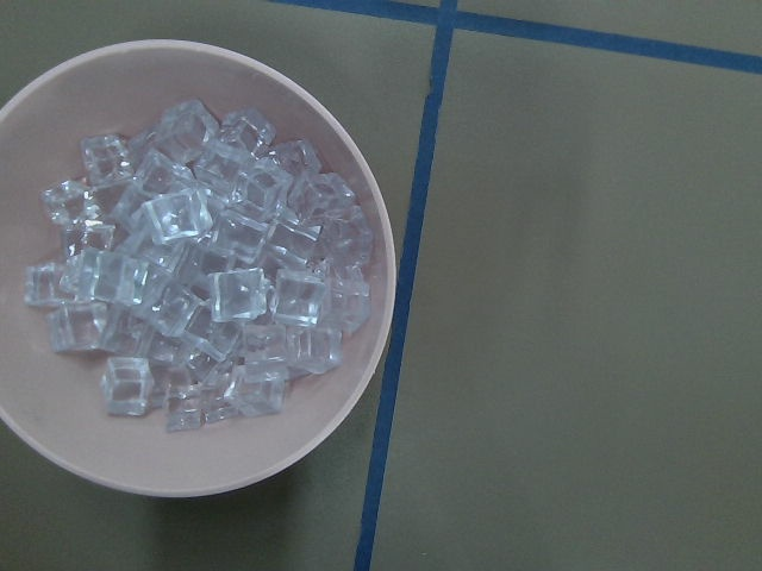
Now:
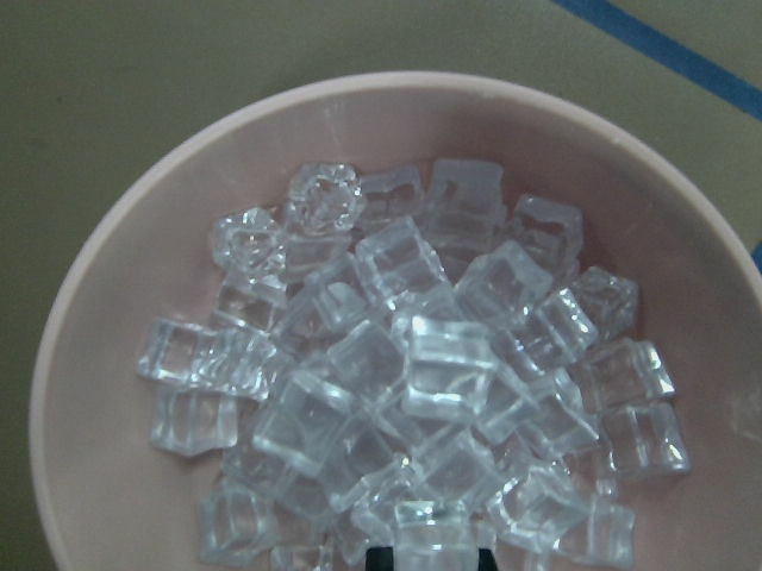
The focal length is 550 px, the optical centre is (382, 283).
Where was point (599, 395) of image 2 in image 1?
[315, 215]
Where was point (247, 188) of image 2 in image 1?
[51, 166]
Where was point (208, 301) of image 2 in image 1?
[63, 251]
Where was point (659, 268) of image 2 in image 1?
[303, 120]
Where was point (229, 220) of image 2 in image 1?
[50, 190]
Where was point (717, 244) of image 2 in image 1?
[286, 84]
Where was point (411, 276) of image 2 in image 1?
[171, 184]
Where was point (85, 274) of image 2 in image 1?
out of view
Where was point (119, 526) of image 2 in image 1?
[40, 396]
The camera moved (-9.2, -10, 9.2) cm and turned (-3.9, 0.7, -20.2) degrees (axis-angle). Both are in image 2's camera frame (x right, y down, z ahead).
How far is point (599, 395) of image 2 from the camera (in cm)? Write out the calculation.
In image 1: (315, 215)
Lens distortion: small
Corrected for the turn = (315, 215) rotated by (3.9, -0.7, 20.2) degrees = (342, 157)
Parallax in x = 342 - 599 = -257 px
Pixels from centre = 342 - 382 = -40 px
Depth = (focal length * move right - pixels from centre * move ahead) / parallax = (550 * (-9.2) - (-40) * 9.2) / (-257) = (-5060 - (-368)) / (-257) = -4692 / (-257) = 18.3 cm
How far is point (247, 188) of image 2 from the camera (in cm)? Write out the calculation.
In image 1: (51, 166)
Lens distortion: small
Corrected for the turn = (51, 166) rotated by (3.9, -0.7, 20.2) degrees = (103, 13)
Parallax in y = 13 - 188 = -175 px
Pixels from centre = 13 - 283 = -270 px
Depth = (focal length * move down - pixels from centre * move ahead) / parallax = (550 * (-10) - (-270) * 9.2) / (-175) = (-5500 - (-2484)) / (-175) = -3016 / (-175) = 17.2 cm
